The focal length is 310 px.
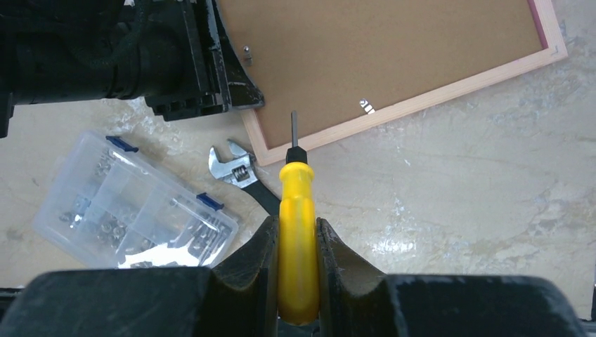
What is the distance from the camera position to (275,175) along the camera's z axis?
1.171 feet

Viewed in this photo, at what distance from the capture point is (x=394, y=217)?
0.349 metres

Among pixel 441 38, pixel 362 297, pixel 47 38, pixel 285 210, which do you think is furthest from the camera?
pixel 441 38

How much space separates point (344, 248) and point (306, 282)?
0.065 ft

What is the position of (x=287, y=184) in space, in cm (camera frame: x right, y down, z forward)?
(-0.8, 0.6, 15.5)

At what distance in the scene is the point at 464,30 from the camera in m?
0.315

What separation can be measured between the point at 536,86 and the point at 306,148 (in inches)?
10.14

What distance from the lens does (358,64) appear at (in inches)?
12.91

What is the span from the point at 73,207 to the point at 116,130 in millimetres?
101

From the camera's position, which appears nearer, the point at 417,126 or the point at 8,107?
the point at 8,107

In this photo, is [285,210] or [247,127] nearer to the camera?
[285,210]

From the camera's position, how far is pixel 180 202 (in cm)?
32.6

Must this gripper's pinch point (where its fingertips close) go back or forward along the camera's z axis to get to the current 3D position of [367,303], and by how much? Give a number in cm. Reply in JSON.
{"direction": "back", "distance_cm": 10.6}

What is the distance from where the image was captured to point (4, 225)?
38.8cm

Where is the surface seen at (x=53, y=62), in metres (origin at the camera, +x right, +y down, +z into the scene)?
(-0.138, -0.061, 0.166)

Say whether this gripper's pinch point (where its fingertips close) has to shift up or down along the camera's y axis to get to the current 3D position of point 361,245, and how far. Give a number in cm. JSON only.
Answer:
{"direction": "down", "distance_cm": 5.8}

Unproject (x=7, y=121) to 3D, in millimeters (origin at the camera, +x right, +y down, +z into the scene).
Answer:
(-153, -27, 155)

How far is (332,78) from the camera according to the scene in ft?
1.090

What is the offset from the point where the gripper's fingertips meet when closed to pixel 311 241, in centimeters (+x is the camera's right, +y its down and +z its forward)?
(0.5, 0.2, -2.4)

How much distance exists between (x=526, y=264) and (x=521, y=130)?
0.152 metres

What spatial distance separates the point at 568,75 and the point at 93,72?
436mm

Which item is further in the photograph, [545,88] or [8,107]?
[545,88]

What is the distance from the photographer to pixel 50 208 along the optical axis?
343 mm

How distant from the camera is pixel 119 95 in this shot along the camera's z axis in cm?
21.4

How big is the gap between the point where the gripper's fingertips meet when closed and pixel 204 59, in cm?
16.8

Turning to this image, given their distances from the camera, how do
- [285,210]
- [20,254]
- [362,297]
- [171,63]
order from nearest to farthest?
[362,297] < [285,210] < [171,63] < [20,254]

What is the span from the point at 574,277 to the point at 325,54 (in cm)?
37.3
